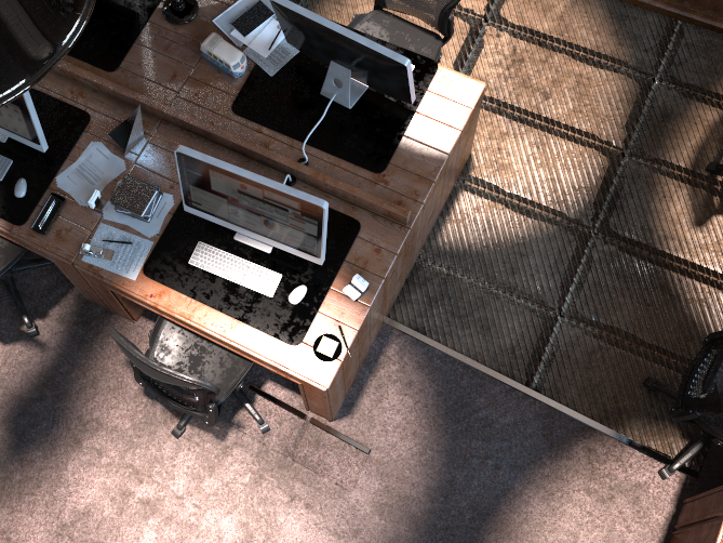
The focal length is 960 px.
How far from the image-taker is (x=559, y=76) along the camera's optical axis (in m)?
5.67

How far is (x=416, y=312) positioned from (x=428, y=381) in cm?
39

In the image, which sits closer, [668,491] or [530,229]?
[668,491]

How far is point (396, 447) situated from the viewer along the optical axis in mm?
4923

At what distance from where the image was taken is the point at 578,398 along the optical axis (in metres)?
5.02

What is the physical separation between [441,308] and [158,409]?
160cm

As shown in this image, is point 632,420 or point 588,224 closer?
point 632,420

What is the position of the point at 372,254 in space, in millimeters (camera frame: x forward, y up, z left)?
(4503, 78, -48)

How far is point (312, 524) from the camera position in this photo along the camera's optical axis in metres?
4.79

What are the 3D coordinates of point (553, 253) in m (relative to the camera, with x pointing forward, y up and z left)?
(5.29, 0.10, -1.04)

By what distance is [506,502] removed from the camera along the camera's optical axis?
15.8ft

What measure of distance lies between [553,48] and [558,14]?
8.9 inches

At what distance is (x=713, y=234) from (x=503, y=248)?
1.12 metres

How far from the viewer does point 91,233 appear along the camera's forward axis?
179 inches

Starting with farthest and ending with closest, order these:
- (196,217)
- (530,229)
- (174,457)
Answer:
(530,229)
(174,457)
(196,217)

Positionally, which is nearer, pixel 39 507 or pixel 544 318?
pixel 39 507

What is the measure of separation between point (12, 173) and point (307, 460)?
2.07 metres

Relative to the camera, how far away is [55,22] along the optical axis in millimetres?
1320

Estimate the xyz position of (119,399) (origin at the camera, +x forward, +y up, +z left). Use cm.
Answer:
(501, -68, 129)

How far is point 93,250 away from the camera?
4467 mm

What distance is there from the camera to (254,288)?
443 centimetres

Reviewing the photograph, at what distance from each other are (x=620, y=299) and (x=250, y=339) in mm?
2062

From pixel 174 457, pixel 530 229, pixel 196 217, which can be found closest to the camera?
pixel 196 217
